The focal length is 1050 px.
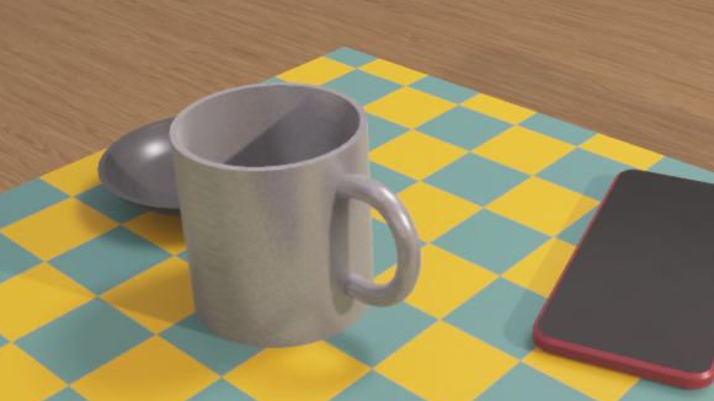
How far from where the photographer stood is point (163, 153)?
1.957 ft

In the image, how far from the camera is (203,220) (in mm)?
433

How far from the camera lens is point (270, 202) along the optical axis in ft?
1.37

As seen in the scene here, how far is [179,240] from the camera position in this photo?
1.744 feet

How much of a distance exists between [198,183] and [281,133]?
0.250ft

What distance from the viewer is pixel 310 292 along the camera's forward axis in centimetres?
44.3

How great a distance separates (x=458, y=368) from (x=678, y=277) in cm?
11.5

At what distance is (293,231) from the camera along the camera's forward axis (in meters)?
0.43

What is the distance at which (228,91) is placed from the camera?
0.47m

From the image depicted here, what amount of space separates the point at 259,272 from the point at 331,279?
0.03 meters

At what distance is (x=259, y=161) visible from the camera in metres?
0.50

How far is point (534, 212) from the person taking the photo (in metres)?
0.54

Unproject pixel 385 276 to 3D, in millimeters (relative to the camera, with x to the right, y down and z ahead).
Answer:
(14, 36, 497)

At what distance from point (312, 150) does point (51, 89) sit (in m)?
2.33

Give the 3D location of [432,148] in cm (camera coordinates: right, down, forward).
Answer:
(4.4, -3.0, 60.5)

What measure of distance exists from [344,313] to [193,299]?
0.230 feet

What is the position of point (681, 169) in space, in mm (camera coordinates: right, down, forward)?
(179, -17, 573)
